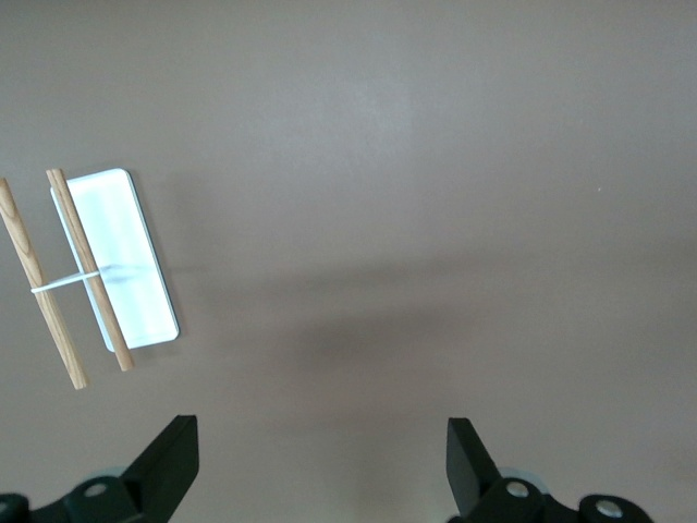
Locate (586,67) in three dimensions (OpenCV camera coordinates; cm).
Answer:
(28.1, -23.8, 50.0)

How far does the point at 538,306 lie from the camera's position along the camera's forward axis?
0.570 meters

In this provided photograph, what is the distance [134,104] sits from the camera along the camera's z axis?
1.704ft

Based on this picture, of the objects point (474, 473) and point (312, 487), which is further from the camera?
point (312, 487)

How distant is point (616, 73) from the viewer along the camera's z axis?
501mm

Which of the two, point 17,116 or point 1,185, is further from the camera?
point 17,116

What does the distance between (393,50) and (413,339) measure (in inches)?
14.53

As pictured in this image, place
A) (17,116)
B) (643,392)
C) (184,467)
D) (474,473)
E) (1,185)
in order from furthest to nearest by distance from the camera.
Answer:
(643,392), (17,116), (1,185), (184,467), (474,473)

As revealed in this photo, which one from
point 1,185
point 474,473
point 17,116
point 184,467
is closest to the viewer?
point 474,473

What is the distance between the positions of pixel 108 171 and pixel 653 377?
0.790m

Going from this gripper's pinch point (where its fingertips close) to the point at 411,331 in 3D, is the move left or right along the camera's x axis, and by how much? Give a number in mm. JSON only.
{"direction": "right", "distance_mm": 92}

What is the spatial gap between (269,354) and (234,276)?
121 millimetres

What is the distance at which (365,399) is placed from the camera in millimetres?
607

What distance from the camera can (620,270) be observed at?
1.825 ft

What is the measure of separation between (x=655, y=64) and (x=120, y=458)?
901 mm

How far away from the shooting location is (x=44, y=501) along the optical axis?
65.6 centimetres

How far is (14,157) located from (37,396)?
341 millimetres

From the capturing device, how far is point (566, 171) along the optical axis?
0.528 metres

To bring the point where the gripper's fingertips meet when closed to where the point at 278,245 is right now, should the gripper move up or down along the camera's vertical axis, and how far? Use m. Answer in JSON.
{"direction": "up", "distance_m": 0.089}

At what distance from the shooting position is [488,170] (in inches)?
20.88

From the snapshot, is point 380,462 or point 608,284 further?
point 380,462

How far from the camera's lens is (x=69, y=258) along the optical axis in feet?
1.858

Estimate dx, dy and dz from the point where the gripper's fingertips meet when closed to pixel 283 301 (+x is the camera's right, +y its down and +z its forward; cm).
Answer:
(-8.2, -1.5, 41.0)

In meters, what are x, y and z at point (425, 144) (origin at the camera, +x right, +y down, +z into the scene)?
(0.091, -0.151, 0.524)

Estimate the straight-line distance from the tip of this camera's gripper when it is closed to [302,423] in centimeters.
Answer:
48.7

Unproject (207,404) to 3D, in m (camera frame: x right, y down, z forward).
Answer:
(-0.211, 0.202, 0.613)

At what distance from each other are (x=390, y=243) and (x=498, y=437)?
0.332 metres
